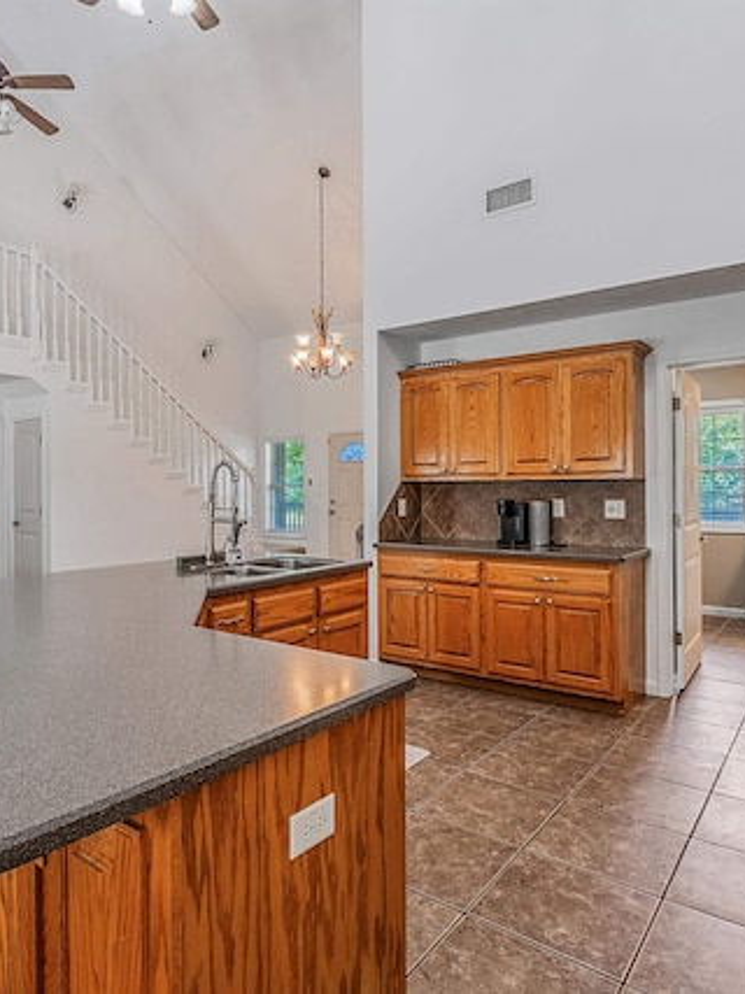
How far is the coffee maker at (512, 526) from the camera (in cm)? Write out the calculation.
Opposite edges: (512, 499), (512, 548)
Physical span ~ 33.4 cm
Span in the image = 548 - 499 = 49 px
Focal length ~ 680 px
Depth = focal length * physical span / span in the image = 680 * 33.4 / 49 = 463.5 cm
